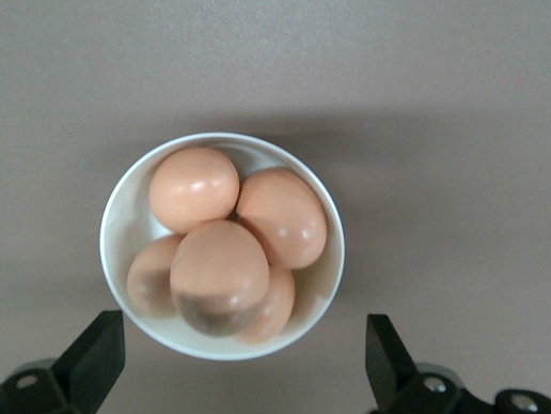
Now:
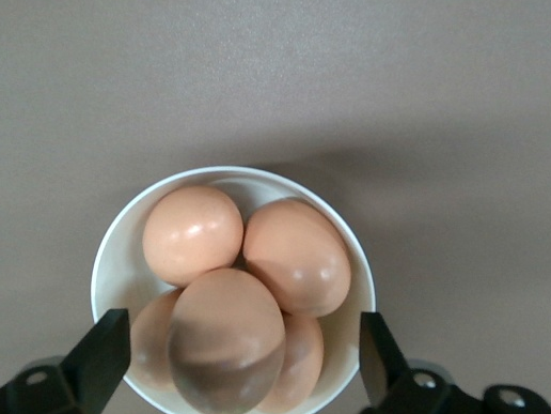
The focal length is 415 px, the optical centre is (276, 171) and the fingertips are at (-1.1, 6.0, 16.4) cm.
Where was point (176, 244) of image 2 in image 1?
[181, 196]
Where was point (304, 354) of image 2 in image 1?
[279, 298]
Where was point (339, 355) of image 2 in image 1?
[307, 302]
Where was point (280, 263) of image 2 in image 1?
[269, 221]
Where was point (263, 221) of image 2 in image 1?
[257, 184]
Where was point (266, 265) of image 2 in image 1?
[257, 222]
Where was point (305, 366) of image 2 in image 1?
[278, 308]
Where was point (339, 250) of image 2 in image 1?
[319, 215]
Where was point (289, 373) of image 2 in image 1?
[265, 312]
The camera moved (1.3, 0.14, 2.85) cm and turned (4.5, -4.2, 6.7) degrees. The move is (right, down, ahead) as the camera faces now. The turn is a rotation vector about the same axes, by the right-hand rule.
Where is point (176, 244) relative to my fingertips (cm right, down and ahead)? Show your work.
Same point in image 1: (181, 196)
Lens distortion: small
With the camera's turn undone = (181, 196) rotated by (-4.5, 4.2, -6.7) degrees = (217, 237)
Shift in x = 217 - 176 = 41 px
Pixels from centre = 217 - 276 = -59 px
Depth = (focal length × move right - pixels from centre × move ahead) / shift = (415 × 1.3 - (-59) × 2.85) / 41 = (539.5 - (-168.15)) / 41 = 707.65 / 41 = 17.3 cm
Right of the camera = (x - centre x) × depth / focal length = (176 - 276) × 17.3 / 415 = -4.2 cm
Down from the camera = (y - centre y) × depth / focal length = (244 - 171) × 17.3 / 415 = 3.0 cm
Offset = (right, down, depth) - fingertips = (-4.2, 3.0, 17.3) - (-1.1, 6.0, 16.4) = (-3.1, -3.0, 0.9) cm
Between the fingers? no
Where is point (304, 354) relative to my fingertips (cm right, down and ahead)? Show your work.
Same point in image 1: (279, 298)
Lens distortion: small
With the camera's turn undone = (279, 298) rotated by (-4.5, 4.2, -6.7) degrees = (327, 332)
Shift in x = 327 - 304 = 23 px
Pixels from centre = 327 - 276 = 51 px
Depth = (focal length × move right - pixels from centre × move ahead) / shift = (415 × 1.3 - 51 × 2.85) / 23 = (539.5 - 145.35) / 23 = 394.15 / 23 = 17.1 cm
Right of the camera = (x - centre x) × depth / focal length = (304 - 276) × 17.1 / 415 = 1.2 cm
Down from the camera = (y - centre y) × depth / focal length = (354 - 171) × 17.1 / 415 = 7.5 cm
Offset = (right, down, depth) - fingertips = (1.2, 7.5, 17.1) - (-1.1, 6.0, 16.4) = (2.3, 1.5, 0.7) cm
Between the fingers? maybe
